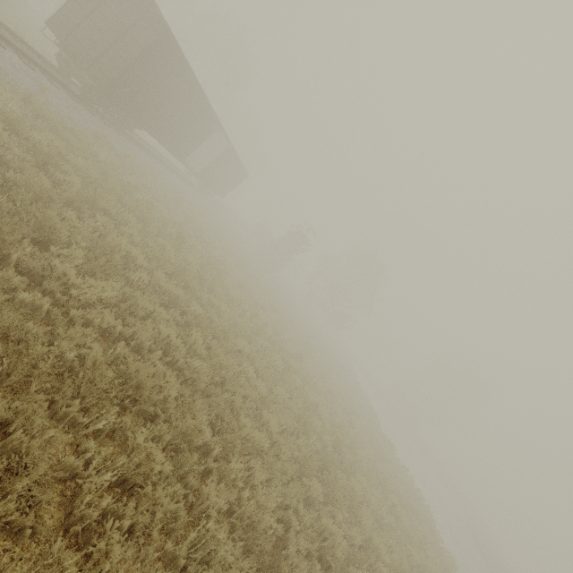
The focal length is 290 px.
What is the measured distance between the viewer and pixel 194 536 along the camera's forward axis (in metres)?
3.84

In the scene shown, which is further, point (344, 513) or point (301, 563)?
point (344, 513)

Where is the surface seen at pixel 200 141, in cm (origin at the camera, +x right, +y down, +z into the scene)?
(-567, -949, 1881)

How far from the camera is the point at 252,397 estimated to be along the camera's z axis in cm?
751

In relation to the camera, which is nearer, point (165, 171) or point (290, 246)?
point (165, 171)

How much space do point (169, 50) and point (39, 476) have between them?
597 inches

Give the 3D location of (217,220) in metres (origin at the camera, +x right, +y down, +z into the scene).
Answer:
(-6.26, -5.94, 25.84)

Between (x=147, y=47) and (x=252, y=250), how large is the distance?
2410 cm

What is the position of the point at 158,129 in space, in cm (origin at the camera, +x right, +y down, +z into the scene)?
(-687, -840, 1531)

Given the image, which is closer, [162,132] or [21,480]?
[21,480]

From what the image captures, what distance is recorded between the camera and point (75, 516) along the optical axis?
9.80 feet

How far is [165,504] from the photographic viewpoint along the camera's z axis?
3.29m

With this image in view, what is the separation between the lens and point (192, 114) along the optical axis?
16.1 m

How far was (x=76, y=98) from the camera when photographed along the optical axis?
12.1m

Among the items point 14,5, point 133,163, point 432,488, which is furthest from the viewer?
point 432,488

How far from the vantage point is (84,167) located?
7.91m

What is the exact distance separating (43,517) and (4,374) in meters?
1.56

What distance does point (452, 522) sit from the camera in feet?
80.7

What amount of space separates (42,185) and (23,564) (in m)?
6.44

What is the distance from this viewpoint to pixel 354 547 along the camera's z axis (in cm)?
706

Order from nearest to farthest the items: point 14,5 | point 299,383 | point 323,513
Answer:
point 323,513 < point 299,383 < point 14,5
